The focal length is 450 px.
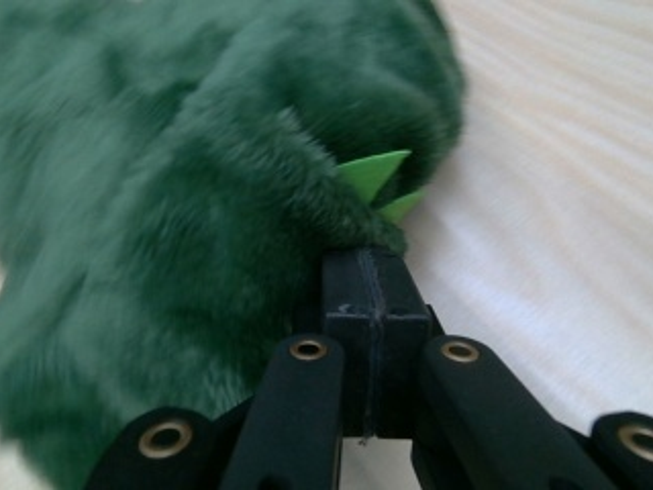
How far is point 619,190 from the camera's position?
5.50 inches

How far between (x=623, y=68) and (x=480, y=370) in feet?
0.497

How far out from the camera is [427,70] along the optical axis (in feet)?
0.344

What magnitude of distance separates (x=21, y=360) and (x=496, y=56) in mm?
181

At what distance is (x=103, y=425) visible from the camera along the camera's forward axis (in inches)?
3.20

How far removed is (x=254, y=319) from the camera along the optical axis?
8.8 cm

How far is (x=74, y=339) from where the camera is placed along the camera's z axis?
82mm

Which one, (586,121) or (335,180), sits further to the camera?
(586,121)

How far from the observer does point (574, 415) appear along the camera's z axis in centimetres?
11.4

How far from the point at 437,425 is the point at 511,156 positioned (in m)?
0.113

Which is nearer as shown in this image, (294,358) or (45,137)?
(294,358)

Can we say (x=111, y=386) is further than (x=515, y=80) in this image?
No

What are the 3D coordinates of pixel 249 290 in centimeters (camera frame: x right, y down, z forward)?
(-1.5, 0.9, 8.8)

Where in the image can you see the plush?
[168, 205]

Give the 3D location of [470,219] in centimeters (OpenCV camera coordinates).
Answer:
(4.6, -0.8, 14.3)

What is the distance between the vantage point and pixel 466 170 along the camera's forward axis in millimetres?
151

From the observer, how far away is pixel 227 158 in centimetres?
8.3

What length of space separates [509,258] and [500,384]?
81 millimetres
